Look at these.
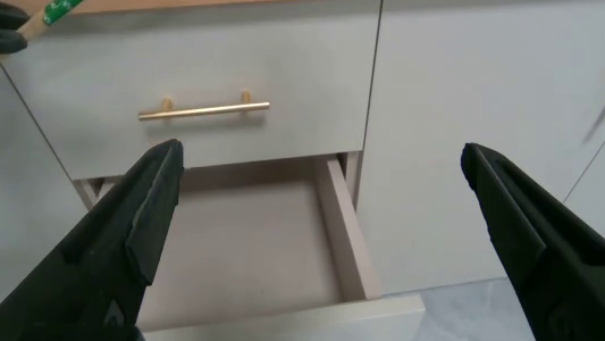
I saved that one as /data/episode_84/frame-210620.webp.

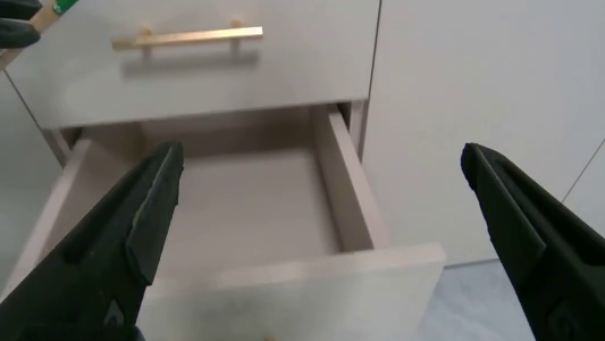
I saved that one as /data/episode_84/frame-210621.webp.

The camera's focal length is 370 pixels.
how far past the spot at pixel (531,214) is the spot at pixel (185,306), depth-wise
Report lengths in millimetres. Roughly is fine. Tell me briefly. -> 199mm, approximately.
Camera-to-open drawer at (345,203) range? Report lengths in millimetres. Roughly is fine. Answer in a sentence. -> Its depth is about 434mm.
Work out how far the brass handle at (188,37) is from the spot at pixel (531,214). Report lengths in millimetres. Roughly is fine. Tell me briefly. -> About 330mm apart.
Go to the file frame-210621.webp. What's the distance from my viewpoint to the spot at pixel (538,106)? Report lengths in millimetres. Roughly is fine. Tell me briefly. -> Depth: 498mm.
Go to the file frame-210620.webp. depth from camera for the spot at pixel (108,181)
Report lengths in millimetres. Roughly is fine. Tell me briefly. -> 521mm.
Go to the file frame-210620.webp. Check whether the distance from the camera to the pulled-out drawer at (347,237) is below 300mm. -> No
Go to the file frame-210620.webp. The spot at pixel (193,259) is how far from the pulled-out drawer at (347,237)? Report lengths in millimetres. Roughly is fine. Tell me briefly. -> Best guess: 256mm.
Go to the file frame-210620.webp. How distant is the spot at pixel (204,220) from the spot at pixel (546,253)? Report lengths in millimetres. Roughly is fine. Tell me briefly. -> ~583mm
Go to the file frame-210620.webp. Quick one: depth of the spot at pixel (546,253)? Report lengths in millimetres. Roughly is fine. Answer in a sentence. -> It's roughly 83mm from the lens.
